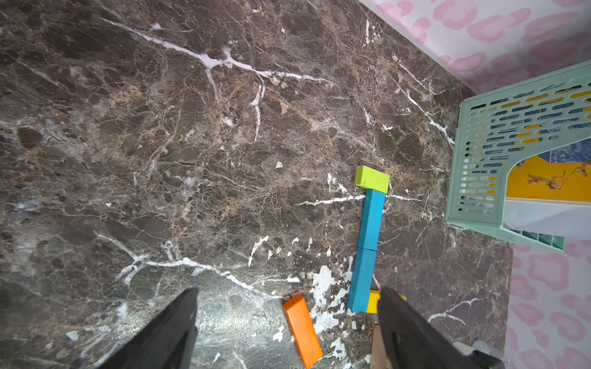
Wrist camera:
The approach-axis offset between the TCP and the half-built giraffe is 0.208 metres.
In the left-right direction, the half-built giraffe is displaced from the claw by 0.132 metres right.
